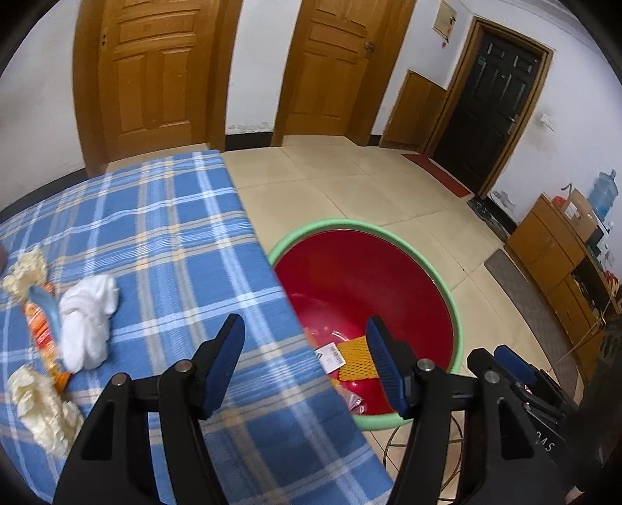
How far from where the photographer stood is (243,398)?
13.9 cm

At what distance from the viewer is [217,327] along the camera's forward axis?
0.556 ft

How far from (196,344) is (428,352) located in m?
0.271

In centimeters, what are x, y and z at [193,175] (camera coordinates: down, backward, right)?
(-11.1, -28.5, -15.5)

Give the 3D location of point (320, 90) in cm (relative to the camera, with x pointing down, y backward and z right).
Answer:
(-136.7, -161.4, 10.5)

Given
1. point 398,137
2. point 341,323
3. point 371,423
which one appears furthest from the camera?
point 398,137

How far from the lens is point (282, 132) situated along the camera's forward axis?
1.572 metres

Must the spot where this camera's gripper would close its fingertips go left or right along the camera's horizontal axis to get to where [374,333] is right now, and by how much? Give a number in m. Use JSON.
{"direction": "right", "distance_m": 0.031}

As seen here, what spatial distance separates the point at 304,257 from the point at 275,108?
150.2cm

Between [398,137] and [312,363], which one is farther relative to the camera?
[398,137]

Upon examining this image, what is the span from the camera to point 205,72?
1.096 metres

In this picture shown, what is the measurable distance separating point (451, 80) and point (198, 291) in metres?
2.982

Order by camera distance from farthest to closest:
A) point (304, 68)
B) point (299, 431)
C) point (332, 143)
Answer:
point (332, 143)
point (304, 68)
point (299, 431)

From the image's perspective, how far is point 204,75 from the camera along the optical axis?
3.651ft

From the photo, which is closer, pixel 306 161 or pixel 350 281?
pixel 350 281

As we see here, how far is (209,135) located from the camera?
138.9 cm

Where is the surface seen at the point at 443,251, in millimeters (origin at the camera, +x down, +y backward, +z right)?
(-33, -1242, 794)

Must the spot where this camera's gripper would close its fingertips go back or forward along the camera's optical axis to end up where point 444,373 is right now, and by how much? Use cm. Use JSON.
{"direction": "back", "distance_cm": 6.5}

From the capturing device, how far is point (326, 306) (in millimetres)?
425

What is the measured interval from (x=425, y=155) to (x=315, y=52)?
1.780 meters

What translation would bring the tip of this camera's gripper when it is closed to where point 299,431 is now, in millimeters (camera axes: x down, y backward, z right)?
(84, -1, -6)

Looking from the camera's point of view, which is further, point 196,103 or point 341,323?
point 196,103

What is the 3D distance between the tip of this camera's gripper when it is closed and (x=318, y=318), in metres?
0.320

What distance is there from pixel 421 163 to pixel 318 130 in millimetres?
1139

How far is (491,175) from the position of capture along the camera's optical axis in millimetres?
1780

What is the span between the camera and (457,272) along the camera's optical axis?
1147 mm

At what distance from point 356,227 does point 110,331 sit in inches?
11.58
